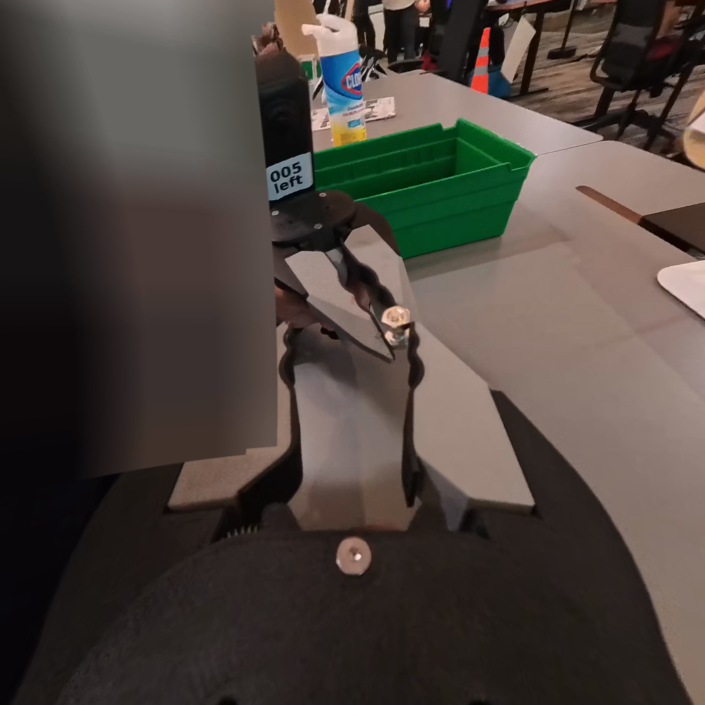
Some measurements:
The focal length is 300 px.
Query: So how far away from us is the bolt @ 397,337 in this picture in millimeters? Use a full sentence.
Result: The z-distance from the camera to the bolt @ 397,337 is 156 millimeters.
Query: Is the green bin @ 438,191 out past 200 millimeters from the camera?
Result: Yes.
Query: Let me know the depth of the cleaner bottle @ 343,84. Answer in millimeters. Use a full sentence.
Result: The cleaner bottle @ 343,84 has a depth from the camera of 623 millimeters.
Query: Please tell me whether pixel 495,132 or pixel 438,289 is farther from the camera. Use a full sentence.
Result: Comparing how far pixel 495,132 and pixel 438,289 are from the camera, the farther is pixel 495,132.
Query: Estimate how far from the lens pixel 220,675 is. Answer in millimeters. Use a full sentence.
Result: The range from the camera to pixel 220,675 is 38 millimeters.
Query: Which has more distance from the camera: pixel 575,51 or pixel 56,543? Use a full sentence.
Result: Looking at pixel 56,543 and pixel 575,51, the one further back is pixel 575,51.
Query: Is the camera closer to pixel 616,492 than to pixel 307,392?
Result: Yes.
